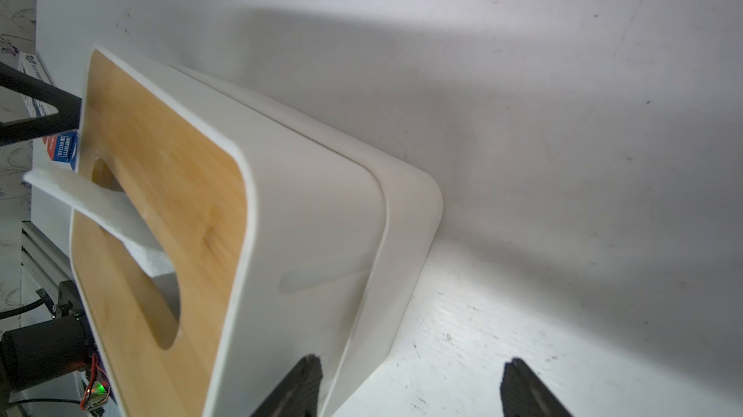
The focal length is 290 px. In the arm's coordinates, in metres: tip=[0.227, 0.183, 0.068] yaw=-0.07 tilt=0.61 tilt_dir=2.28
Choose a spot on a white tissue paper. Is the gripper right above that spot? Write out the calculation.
White tissue paper: pixel (107, 206)
Going straight down, the gripper lands at: (462, 305)
Offset right in the picture ≈ -0.148 m
Offset up in the picture ≈ 0.049 m
Picture right, in the arm's axes = (cos(yaw), sin(yaw)) = (cos(-0.07), sin(-0.07)) = (0.998, -0.070)
Picture up, in the arm's axes = (-sin(yaw), cos(yaw)) = (0.070, 0.998)
Move = offset right · picture right + offset up · picture up = -0.148 · (0.998, -0.070) + 0.049 · (0.070, 0.998) = (-0.144, 0.059) m
Target = tip + move = (0.227, 0.183) + (-0.144, 0.059) = (0.083, 0.242) m
Length of the move = √((-0.144)² + 0.059²) = 0.156 m
Lined up (within 0.02 m)? 0.156 ≥ 0.02, so no
